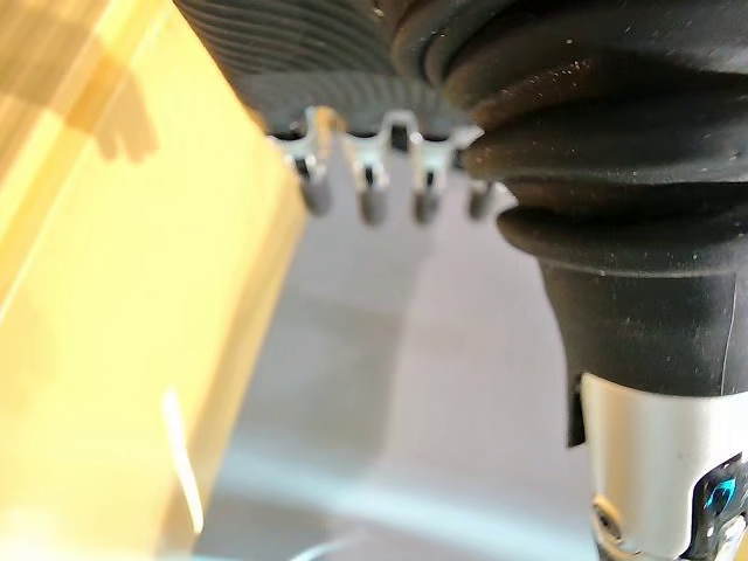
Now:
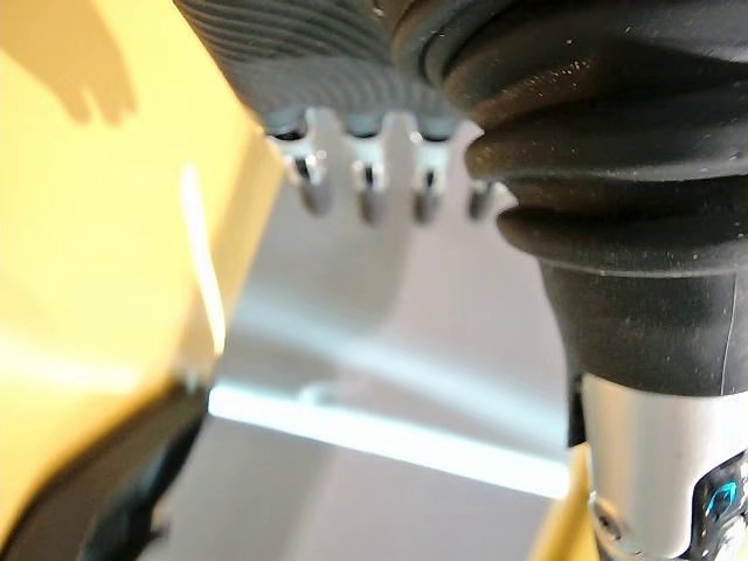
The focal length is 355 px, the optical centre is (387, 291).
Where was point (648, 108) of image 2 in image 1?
on the gripper
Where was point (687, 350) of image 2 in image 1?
on the gripper
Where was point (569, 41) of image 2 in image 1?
on the gripper
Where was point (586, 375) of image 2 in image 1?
on the gripper
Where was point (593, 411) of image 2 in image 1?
on the gripper
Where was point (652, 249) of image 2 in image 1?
on the gripper
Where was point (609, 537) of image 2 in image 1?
on the gripper
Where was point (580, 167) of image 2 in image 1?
on the gripper
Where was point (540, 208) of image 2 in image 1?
on the gripper
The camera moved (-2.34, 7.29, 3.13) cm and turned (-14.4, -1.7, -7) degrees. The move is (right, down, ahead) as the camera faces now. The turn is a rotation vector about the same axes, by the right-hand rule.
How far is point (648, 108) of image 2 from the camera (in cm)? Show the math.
Same point in image 1: it moves with the camera, so can't triangulate
Depth ≈ 4.8 cm
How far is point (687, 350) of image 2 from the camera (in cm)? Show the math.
Same point in image 1: it moves with the camera, so can't triangulate
Depth ≈ 7.4 cm
